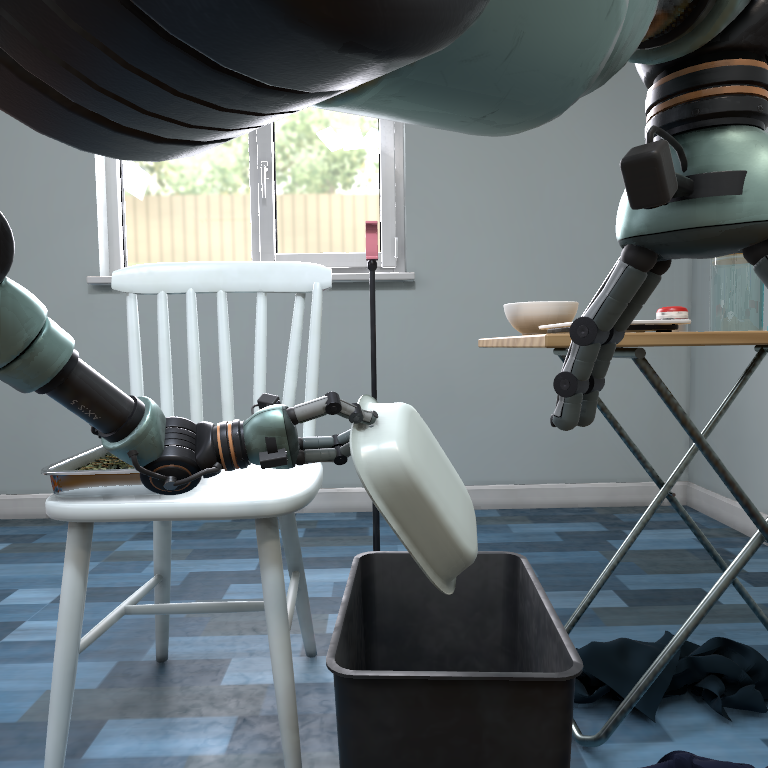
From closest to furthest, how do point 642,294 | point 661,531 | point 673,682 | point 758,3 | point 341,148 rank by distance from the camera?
point 758,3, point 642,294, point 673,682, point 661,531, point 341,148

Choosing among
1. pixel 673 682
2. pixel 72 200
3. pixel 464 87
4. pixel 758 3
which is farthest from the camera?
pixel 72 200

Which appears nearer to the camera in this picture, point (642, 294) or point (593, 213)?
point (642, 294)

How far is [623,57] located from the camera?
19.1cm

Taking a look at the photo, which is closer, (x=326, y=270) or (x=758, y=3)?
(x=758, y=3)

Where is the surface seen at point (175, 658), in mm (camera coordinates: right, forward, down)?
(-463, 1328, 610)

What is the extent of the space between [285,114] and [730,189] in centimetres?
25.7

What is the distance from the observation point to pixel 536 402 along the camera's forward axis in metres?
2.486

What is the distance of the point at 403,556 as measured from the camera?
1.086 meters

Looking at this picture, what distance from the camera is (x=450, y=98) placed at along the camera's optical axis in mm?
149

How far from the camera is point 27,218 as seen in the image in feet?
7.855

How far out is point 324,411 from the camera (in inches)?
27.71

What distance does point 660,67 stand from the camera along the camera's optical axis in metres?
0.311

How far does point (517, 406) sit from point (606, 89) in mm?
1331

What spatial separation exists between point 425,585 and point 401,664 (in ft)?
0.501

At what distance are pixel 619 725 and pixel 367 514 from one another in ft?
4.790

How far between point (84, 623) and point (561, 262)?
81.77 inches

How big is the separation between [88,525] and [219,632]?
2.112 ft

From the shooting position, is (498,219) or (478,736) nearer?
(478,736)

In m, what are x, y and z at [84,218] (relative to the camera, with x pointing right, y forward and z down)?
(-1.203, 2.399, -0.665)

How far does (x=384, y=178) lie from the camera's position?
2477 mm

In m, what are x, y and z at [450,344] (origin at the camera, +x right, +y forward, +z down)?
(0.274, 2.463, -0.163)

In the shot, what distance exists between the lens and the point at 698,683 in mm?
1140
